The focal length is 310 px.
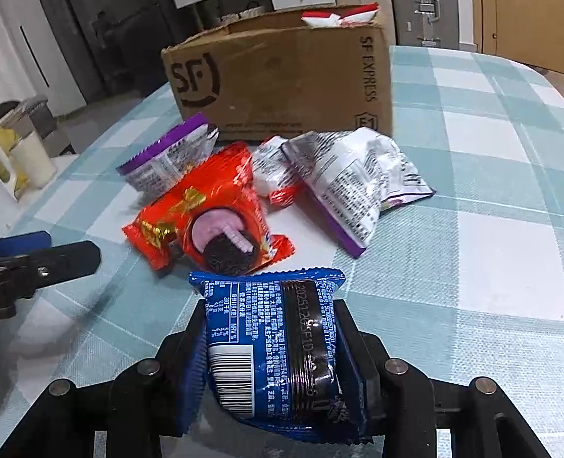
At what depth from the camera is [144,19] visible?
158.8 centimetres

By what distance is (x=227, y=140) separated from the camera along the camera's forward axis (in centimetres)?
28.9

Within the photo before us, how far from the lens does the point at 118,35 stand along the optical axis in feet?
5.683

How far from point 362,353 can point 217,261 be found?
10.3 centimetres

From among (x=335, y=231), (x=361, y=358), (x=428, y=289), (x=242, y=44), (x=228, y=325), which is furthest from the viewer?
(x=242, y=44)

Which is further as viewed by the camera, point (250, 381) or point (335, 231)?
point (335, 231)

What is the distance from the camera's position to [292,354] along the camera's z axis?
0.094m

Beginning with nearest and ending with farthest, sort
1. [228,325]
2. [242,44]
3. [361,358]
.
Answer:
[361,358]
[228,325]
[242,44]

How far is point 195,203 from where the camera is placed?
160 mm

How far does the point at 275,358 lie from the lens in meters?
0.094

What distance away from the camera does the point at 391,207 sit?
19.5cm

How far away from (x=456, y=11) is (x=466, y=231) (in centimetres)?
169.4

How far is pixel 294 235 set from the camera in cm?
19.6

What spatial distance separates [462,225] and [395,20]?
1.686 metres

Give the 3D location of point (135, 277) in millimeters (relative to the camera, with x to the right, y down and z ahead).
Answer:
(-101, 34, 197)

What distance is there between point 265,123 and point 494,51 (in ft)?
7.367

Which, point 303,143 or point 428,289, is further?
point 303,143

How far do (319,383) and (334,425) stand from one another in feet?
0.061

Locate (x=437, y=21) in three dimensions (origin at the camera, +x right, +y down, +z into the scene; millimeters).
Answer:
(831, -1092, 1215)

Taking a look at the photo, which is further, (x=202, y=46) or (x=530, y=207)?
(x=202, y=46)

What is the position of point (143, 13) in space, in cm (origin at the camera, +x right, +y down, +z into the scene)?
(-90.4, -144.4, 154.7)

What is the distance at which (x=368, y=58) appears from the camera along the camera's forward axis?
0.612ft

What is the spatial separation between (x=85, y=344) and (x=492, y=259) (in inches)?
10.24
